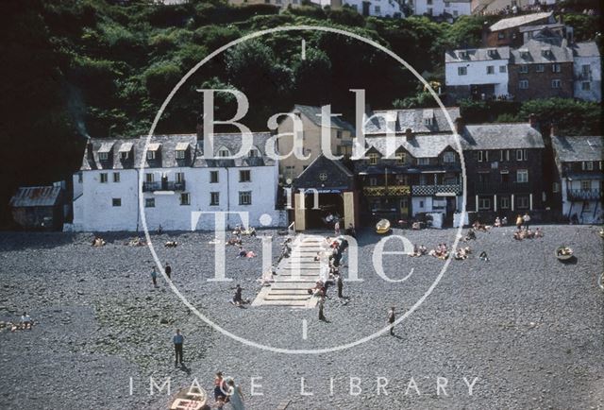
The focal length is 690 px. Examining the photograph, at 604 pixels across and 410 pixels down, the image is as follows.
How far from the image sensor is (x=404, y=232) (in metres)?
41.7

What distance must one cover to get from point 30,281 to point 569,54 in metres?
48.5

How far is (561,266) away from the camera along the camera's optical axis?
34.5m

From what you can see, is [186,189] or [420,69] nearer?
[186,189]

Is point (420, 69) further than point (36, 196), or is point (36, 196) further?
point (420, 69)

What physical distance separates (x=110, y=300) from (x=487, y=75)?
141 ft

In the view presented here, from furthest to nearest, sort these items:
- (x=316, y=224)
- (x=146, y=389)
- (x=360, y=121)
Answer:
1. (x=360, y=121)
2. (x=316, y=224)
3. (x=146, y=389)

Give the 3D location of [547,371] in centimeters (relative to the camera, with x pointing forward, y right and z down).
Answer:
(2500, 896, 607)

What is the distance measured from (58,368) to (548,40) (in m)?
54.5

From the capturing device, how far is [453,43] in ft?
244

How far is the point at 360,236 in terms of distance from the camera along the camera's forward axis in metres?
41.4

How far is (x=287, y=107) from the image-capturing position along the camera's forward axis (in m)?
61.3

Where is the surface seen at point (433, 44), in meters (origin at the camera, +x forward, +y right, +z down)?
(75.88, 14.57, -17.70)

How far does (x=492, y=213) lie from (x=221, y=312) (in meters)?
22.1

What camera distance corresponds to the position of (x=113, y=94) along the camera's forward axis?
217 feet

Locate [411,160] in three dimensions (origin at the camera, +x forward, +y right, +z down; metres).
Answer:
(47.19, 7.57, -3.09)

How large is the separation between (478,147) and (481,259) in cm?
1413

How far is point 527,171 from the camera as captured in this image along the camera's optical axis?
156ft

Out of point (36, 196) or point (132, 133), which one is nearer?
point (36, 196)

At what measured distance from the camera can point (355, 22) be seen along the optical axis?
257 ft

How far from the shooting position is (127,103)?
65.1 m

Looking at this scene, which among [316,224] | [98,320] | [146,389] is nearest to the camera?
[146,389]

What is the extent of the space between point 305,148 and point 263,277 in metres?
18.6
